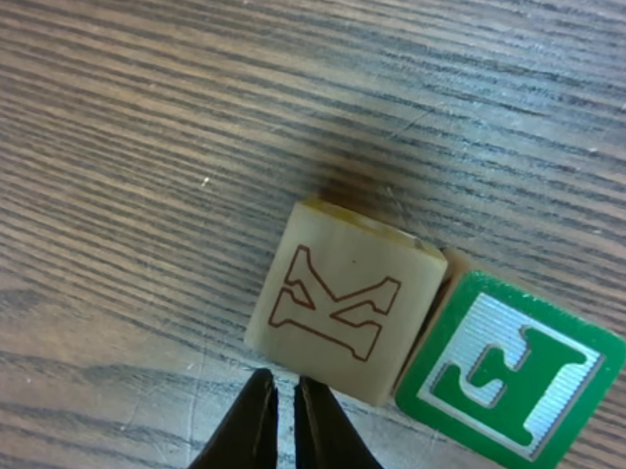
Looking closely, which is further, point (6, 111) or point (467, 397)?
point (6, 111)

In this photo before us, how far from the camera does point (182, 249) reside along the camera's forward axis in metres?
0.118

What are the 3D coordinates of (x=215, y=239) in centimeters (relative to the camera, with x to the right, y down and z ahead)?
(-2.5, 0.1, 11.6)

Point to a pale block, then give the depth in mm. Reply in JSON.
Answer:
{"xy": [350, 303], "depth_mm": 82}

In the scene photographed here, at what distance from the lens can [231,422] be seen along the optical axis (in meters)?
0.069

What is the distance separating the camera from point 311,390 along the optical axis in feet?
0.271

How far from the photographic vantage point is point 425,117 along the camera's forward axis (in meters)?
0.106

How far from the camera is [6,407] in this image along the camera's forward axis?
13.1cm

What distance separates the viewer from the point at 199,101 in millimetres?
113

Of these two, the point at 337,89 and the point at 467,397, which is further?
the point at 337,89

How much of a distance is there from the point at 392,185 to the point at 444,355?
43 mm

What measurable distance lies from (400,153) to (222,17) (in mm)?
55

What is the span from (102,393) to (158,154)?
0.231 ft

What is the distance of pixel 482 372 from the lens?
0.080m

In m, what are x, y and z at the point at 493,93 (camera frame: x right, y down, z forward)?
(0.040, -0.032, 0.103)

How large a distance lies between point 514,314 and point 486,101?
0.050 m

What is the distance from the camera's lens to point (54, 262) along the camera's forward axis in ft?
0.406

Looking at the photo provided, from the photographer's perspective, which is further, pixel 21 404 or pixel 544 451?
pixel 21 404
